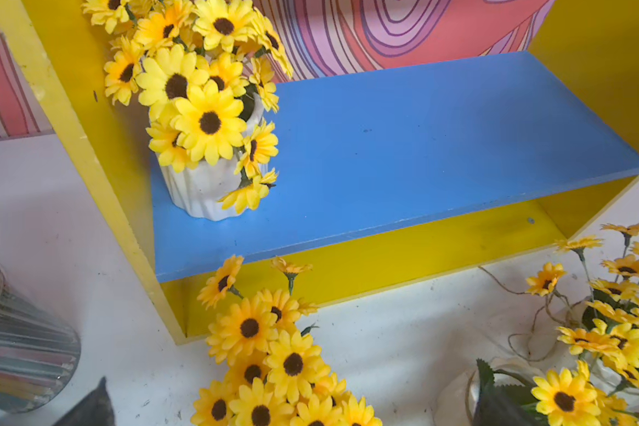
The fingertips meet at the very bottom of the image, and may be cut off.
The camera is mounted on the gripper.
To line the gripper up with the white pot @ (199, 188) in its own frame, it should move 69 mm left and 29 mm down.
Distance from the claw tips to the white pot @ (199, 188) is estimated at 205 mm.
